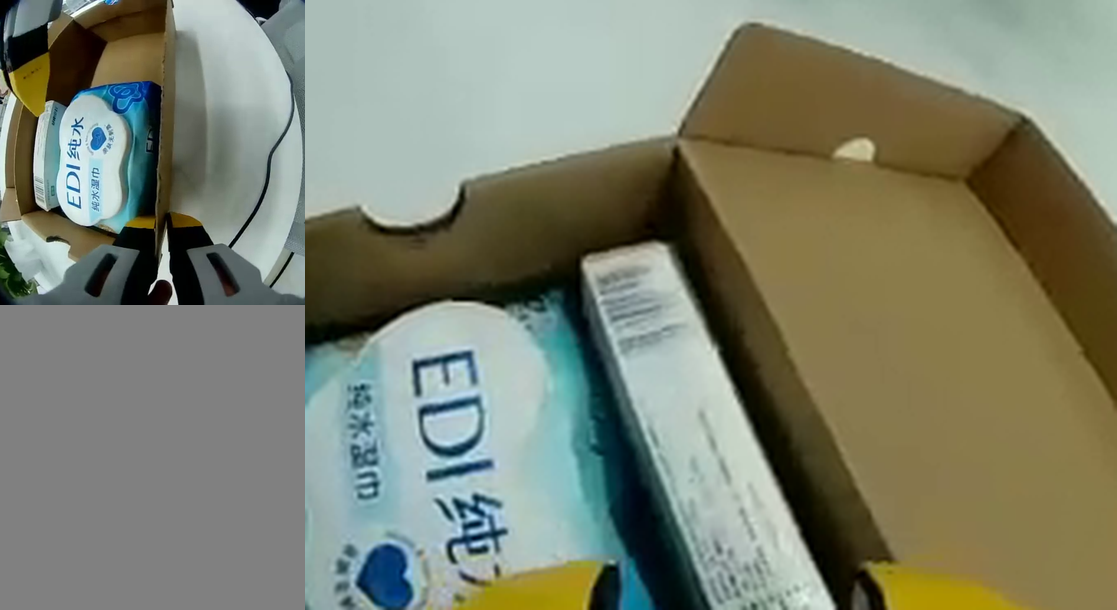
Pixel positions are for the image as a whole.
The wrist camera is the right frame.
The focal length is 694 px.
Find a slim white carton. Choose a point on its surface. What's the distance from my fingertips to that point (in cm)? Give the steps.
Where the fingertips would meet: at (772, 543), depth ≈ 12.8 cm
Slim white carton: at (696, 444), depth ≈ 16.2 cm
Ahead = object depth - fingertip depth = 16.2 - 12.8 = 3.4 cm
Right of the fingertips ≈ -1.6 cm
Down from the fingertips ≈ -1.1 cm
Straight-line distance = sqrt(ahead^2 + right^2 + down^2) = sqrt(3.4^2 + (-1.6)^2 + (-1.1)^2) = 3.9 cm
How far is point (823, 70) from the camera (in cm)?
19.7
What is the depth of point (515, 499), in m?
0.148
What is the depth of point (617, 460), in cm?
17.8
